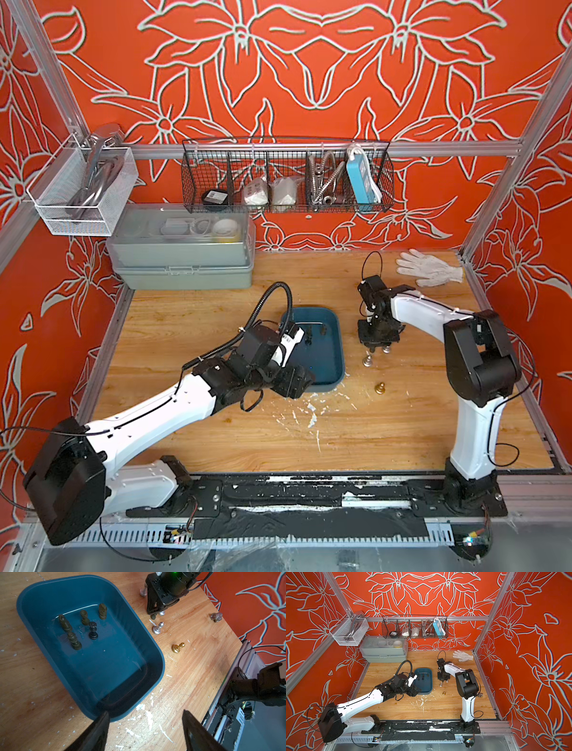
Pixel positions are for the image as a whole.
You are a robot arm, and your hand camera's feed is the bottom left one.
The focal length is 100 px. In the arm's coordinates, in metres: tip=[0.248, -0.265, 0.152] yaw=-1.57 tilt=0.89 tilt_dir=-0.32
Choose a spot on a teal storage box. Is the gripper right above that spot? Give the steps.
Teal storage box: at (108, 664)
Where the gripper would land: (128, 709)
Error right in the picture ≈ -0.036 m
Error up in the picture ≈ 0.081 m
Picture right, in the arm's axes = (cos(yaw), sin(yaw)) = (cos(-1.57), sin(-1.57)) = (0.001, -1.000)
Picture up, in the arm's axes = (-sin(yaw), cos(yaw)) = (1.000, 0.001)
Move = error right × picture right + error up × picture up = -0.036 × (0.001, -1.000) + 0.081 × (1.000, 0.001) = (0.081, 0.036) m
Target = tip + move = (0.248, -0.265) + (0.081, 0.036) = (0.329, -0.229) m
Length of the move = √(0.081² + 0.036²) = 0.089 m
Lined up (within 0.02 m)? 0.089 ≥ 0.02, so no
